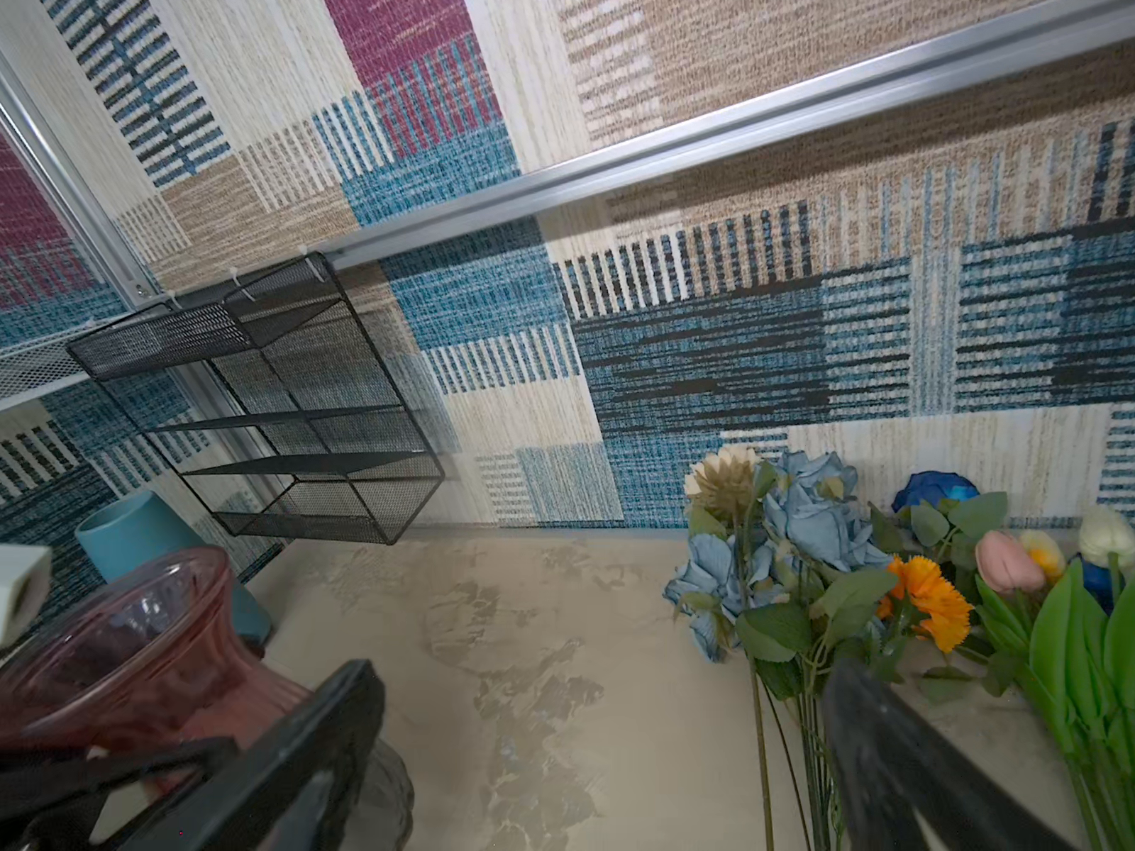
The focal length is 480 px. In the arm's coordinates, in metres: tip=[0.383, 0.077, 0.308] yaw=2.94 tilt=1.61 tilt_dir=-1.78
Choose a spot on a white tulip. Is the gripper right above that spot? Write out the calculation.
White tulip: at (1104, 533)
Where the gripper would land: below the image
Error right in the image ≈ 0.317 m
Error up in the image ≈ 0.224 m
Image right, in the arm's axes = (cos(yaw), sin(yaw)) = (cos(2.94), sin(2.94)) = (-0.980, 0.200)
Image up, in the arm's axes = (-sin(yaw), cos(yaw)) = (-0.200, -0.980)
Move = error right · image right + error up · image up = 0.317 · (-0.980, 0.200) + 0.224 · (-0.200, -0.980) = (-0.355, -0.156) m
New position = tip + move = (0.383, 0.077) + (-0.355, -0.156) = (0.028, -0.079) m
Distance to move = √((-0.355)² + (-0.156)²) = 0.388 m
Lined up (within 0.02 m)? 0.388 ≥ 0.02, so no
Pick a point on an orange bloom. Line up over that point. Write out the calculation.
Orange bloom: at (933, 595)
Where the gripper would land: below the image
Error right in the image ≈ 0.185 m
Error up in the image ≈ 0.204 m
Image right, in the arm's axes = (cos(yaw), sin(yaw)) = (cos(2.94), sin(2.94)) = (-0.980, 0.200)
Image up, in the arm's axes = (-sin(yaw), cos(yaw)) = (-0.200, -0.980)
Move = error right · image right + error up · image up = 0.185 · (-0.980, 0.200) + 0.204 · (-0.200, -0.980) = (-0.222, -0.163) m
New position = tip + move = (0.383, 0.077) + (-0.222, -0.163) = (0.161, -0.086) m
Distance to move = √((-0.222)² + (-0.163)²) = 0.275 m
Lined up already (within 0.02 m)? 0.275 ≥ 0.02, so no
